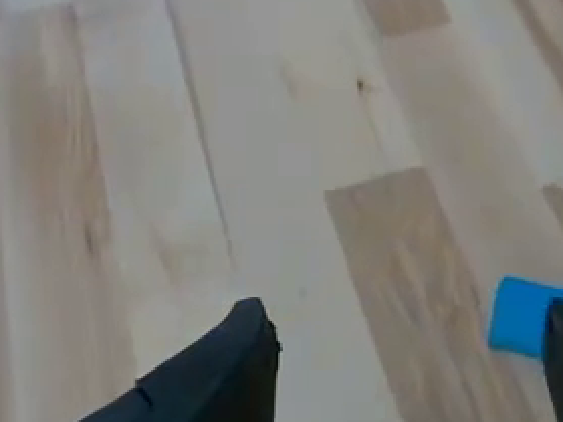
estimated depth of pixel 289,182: 28.1 centimetres
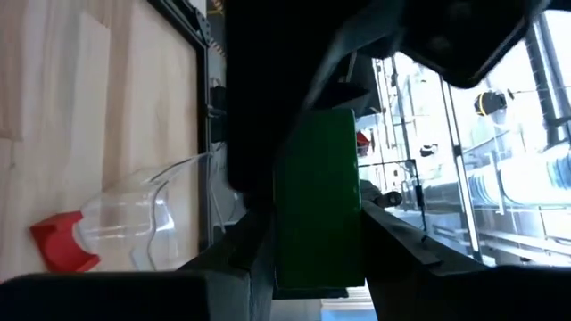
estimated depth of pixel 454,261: 6.0 centimetres
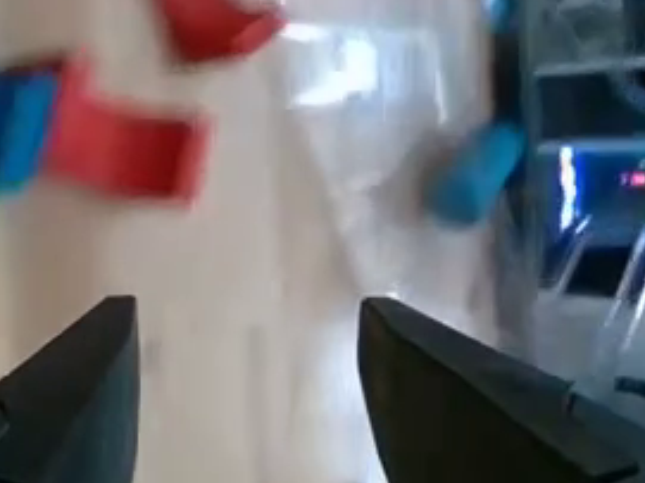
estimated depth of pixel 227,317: 30.3 centimetres
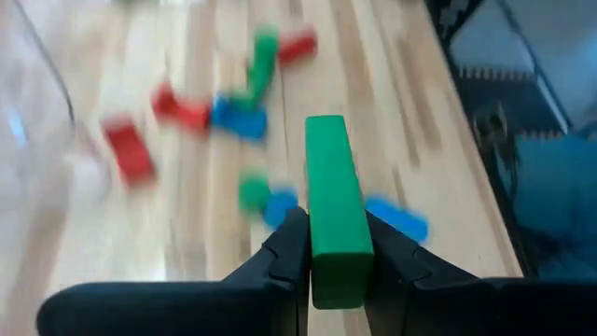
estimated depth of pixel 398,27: 50.2 centimetres
